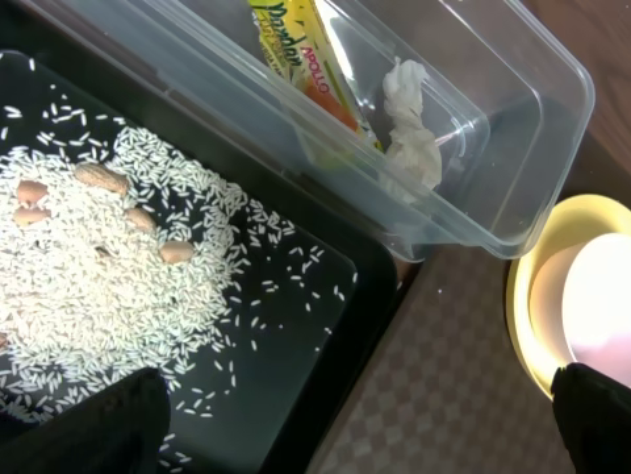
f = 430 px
Going straight from the rice at (78, 263) to the tissue at (409, 125) covers 22.0 centimeters.
The actual distance between the snack wrapper at (296, 53) and the spot at (208, 221) is close to 12.5 centimeters.
The rice at (78, 263) has a depth from the camera of 25.2 centimeters.
